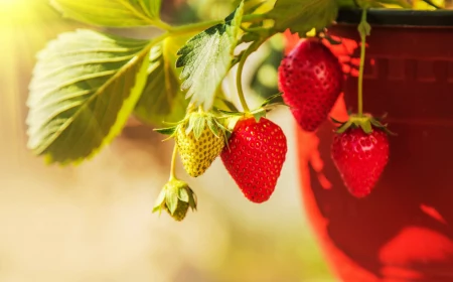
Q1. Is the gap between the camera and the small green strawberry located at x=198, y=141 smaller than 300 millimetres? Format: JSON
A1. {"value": false}

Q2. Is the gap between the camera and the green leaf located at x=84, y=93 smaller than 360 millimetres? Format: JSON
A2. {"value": false}

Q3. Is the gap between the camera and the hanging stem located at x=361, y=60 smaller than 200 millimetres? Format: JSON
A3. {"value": false}

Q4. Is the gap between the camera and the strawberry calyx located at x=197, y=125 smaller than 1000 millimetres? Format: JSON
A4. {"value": true}

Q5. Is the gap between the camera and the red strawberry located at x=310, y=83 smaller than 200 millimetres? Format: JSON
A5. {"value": false}

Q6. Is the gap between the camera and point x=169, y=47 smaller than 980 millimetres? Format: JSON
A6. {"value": true}

